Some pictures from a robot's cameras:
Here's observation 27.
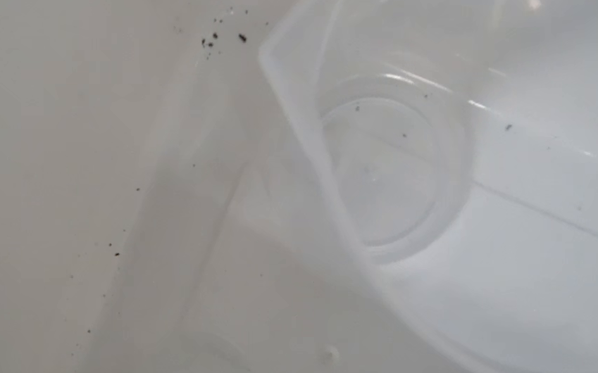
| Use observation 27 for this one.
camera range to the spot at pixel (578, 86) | 17.7 cm |
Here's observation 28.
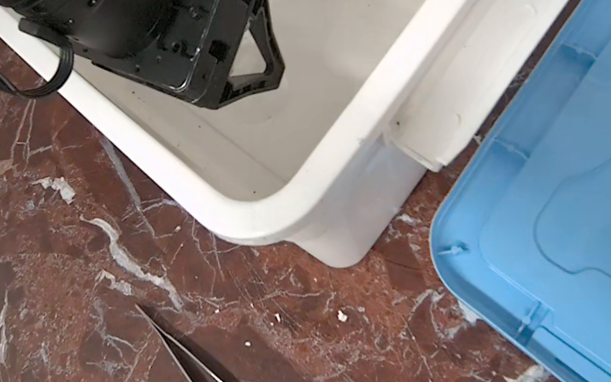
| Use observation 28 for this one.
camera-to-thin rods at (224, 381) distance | 35.9 cm |
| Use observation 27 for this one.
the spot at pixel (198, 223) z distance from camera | 15.6 cm |
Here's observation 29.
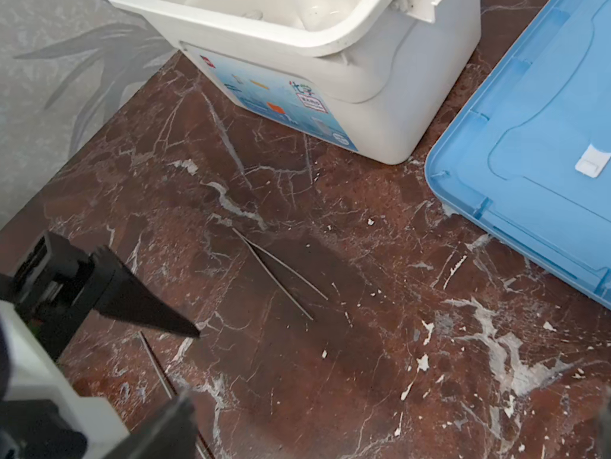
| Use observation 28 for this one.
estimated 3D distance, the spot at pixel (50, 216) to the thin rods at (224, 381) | 21.0 cm |
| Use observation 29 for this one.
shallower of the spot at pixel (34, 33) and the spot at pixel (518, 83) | The spot at pixel (518, 83) |
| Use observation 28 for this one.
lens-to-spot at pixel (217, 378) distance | 35.0 cm |
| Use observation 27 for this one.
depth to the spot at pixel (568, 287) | 17.4 cm |
